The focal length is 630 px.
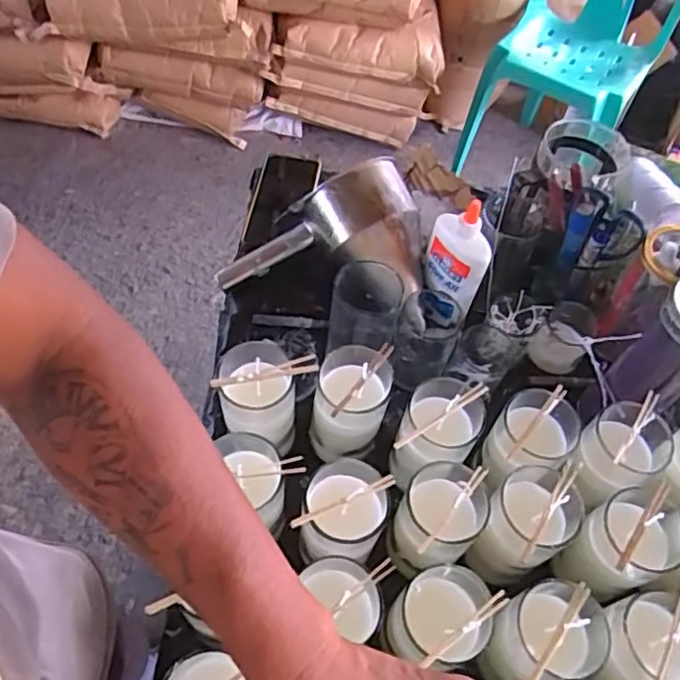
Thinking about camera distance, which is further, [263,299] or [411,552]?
[263,299]

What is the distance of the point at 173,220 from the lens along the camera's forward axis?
64.64 inches

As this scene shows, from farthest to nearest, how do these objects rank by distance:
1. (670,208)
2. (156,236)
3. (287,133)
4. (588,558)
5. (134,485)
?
(287,133) → (156,236) → (670,208) → (588,558) → (134,485)

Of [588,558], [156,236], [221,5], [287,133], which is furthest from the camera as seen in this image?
[287,133]

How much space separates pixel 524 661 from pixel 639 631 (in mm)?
97

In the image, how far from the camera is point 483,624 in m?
0.44

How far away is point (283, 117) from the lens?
5.806ft

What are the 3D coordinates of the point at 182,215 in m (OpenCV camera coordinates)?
(-0.411, -0.326, 1.652)

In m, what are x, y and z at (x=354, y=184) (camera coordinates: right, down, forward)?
(0.016, -0.167, 0.681)

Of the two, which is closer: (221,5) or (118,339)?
(118,339)

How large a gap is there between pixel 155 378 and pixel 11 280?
0.276 feet

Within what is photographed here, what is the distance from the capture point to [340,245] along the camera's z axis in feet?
2.32

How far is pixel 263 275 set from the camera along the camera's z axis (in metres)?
0.74

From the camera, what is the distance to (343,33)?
1.50 meters

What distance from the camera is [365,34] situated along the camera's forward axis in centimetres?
150.3

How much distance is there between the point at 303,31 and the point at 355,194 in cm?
97.5

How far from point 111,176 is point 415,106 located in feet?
2.79

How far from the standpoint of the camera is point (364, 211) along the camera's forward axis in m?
0.69

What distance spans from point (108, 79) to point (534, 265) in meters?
1.29

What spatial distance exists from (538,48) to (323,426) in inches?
60.32

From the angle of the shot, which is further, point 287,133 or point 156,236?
point 287,133

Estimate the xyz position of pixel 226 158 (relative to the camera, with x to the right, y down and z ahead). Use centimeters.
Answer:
(-31.5, -50.5, 175.3)

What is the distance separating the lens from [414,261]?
0.70 m
